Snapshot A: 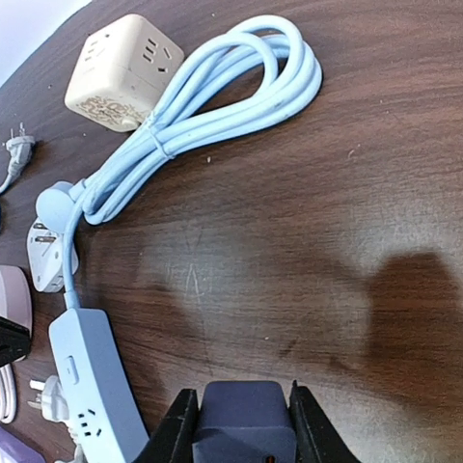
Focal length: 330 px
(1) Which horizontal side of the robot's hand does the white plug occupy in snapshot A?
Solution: left
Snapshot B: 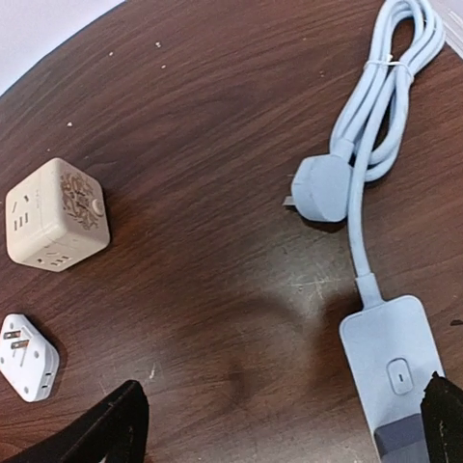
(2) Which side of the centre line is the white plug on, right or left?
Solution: left
